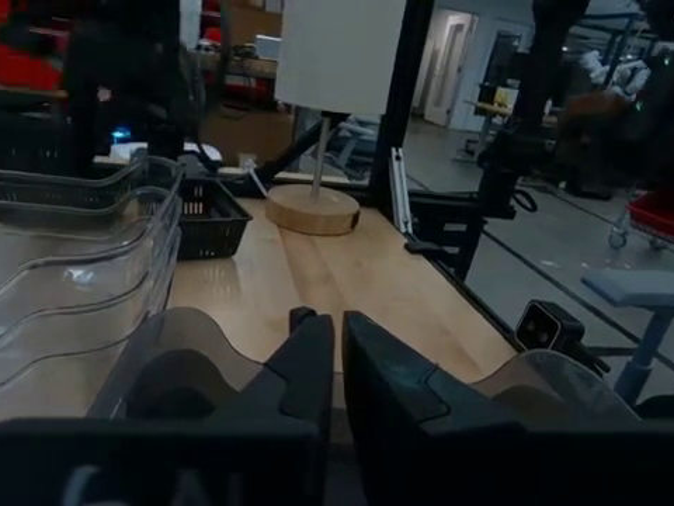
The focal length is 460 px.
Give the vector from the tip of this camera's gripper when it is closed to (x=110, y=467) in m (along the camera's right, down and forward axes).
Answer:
(-0.019, -0.004, -0.077)

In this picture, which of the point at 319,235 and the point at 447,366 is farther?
the point at 319,235

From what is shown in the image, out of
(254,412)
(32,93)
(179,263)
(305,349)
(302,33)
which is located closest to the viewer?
(254,412)

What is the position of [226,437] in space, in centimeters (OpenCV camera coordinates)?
(-0.8, 1.4, 3.4)

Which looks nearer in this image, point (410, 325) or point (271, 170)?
point (410, 325)

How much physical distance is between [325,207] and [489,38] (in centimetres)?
496.2

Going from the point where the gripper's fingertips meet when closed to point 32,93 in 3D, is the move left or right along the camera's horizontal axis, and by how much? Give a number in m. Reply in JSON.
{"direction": "left", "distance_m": 1.427}

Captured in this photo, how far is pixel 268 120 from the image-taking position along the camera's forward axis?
2646 mm

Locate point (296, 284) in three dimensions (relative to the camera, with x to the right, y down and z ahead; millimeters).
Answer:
(-46, 36, 514)

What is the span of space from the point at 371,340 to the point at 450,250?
842 mm

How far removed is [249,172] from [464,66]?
4.793 m

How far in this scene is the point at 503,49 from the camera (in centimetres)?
486.1

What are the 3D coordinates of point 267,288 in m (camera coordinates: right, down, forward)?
(-0.077, 0.039, 0.491)

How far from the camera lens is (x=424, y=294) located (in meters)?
0.551

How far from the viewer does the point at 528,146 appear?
2.578ft

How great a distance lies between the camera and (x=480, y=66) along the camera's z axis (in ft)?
16.124

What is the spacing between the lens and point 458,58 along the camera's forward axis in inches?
194.02

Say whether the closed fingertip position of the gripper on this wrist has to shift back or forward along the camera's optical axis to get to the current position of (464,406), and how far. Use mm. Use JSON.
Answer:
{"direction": "back", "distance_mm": 45}

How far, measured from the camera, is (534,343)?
1.492 ft

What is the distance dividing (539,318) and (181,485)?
1.528 ft

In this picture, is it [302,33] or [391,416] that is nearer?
[391,416]

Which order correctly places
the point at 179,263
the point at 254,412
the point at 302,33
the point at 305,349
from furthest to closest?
1. the point at 302,33
2. the point at 179,263
3. the point at 305,349
4. the point at 254,412

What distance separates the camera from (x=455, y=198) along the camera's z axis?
0.888 meters

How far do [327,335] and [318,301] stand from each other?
15.76 inches

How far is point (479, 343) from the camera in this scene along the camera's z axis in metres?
0.471

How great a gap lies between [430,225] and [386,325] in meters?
0.437

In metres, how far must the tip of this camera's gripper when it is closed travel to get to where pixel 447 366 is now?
0.338
